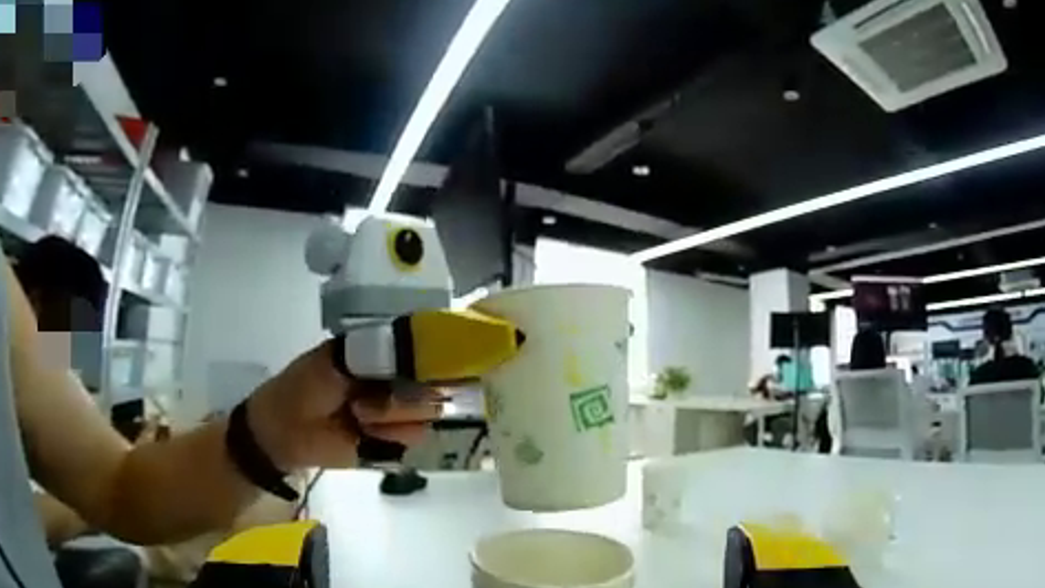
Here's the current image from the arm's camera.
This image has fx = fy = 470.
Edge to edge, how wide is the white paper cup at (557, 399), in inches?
I'd say 2.2 in.
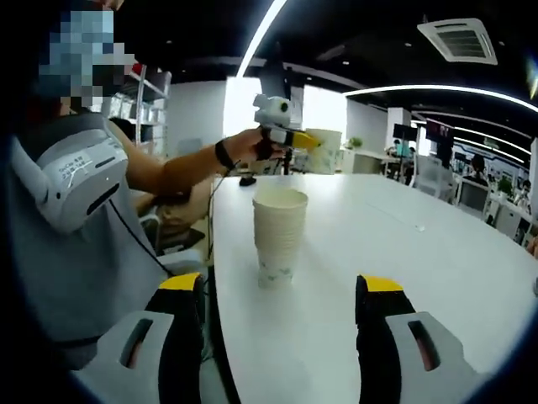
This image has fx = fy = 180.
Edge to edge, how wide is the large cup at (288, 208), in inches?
I'd say 2.4 in.
